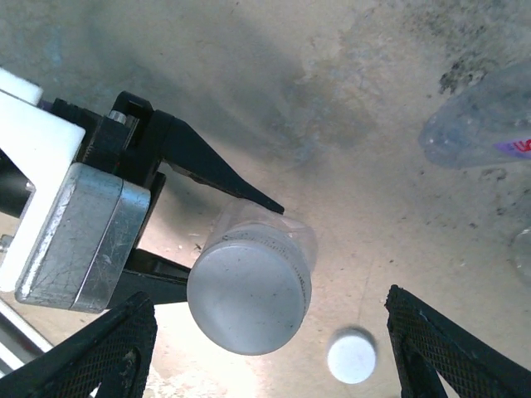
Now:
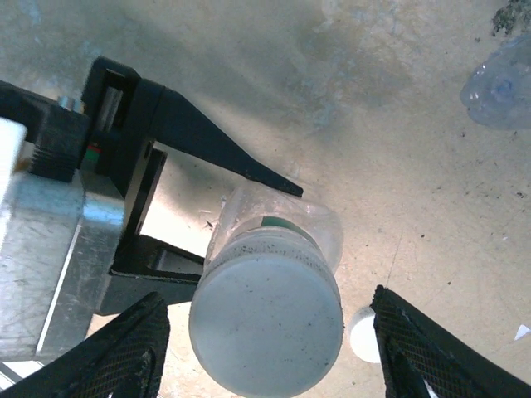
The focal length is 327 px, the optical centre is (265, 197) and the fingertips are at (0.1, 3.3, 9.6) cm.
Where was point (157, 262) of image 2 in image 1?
[154, 267]
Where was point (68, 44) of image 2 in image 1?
[82, 84]
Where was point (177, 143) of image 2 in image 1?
[182, 162]
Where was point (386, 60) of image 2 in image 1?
[355, 108]
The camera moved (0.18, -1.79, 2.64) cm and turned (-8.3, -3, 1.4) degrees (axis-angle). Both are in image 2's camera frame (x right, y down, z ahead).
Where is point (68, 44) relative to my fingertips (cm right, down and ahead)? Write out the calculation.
Same point in image 1: (82, 84)
Lens distortion: small
Without the rotation = (82, 84) rotated by (8.3, 3, -1.4) degrees = (90, 37)
Disparity in x = 90 - 68 = 22 px
Pixels from centre = 90 - 265 = -175 px
Depth = (focal length * move right - pixels from centre * move ahead) / disparity = (327 * 0.18 - (-175) * 2.64) / 22 = (58.86 - (-462)) / 22 = 520.86 / 22 = 23.7 cm
Right of the camera ~ -14.5 cm
Down from the camera ~ -11.3 cm
From the fingertips = (right, down, depth) - fingertips = (-14.5, -11.3, 23.7) - (0.1, 3.3, 9.6) = (-14.6, -14.6, 14.1) cm
Between the fingers? no
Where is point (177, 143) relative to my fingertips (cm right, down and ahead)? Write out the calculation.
Same point in image 1: (182, 162)
Lens distortion: small
Without the rotation = (182, 162) rotated by (8.3, 3, -1.4) degrees = (197, 116)
Disparity in y = 116 - 143 = -27 px
Pixels from centre = 116 - 197 = -81 px
Depth = (focal length * move down - pixels from centre * move ahead) / disparity = (327 * (-1.79) - (-81) * 2.64) / (-27) = (-585.33 - (-213.84)) / (-27) = -371.49 / (-27) = 13.8 cm
Right of the camera = (x - centre x) * depth / focal length = (177 - 265) * 13.8 / 327 = -3.7 cm
Down from the camera = (y - centre y) * depth / focal length = (143 - 197) * 13.8 / 327 = -2.3 cm
From the fingertips = (right, down, depth) - fingertips = (-3.7, -2.3, 13.8) - (0.1, 3.3, 9.6) = (-3.8, -5.6, 4.2) cm
Between the fingers? no
